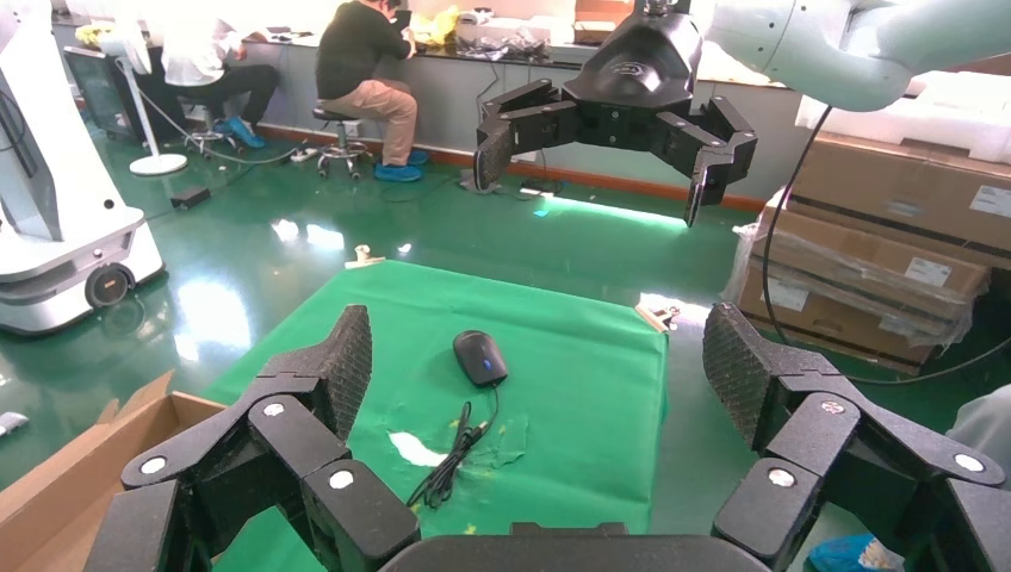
What sign is the box at (917,196)'s horizontal offset from centre if leftward counts as positive, positive or negative?
[A] negative [B] positive
[A]
With sorted(objs, key=lambda o: o.x), would the box at (917,196) appear before or after a detection at the image's centre column?
[A] after [B] before
[A]
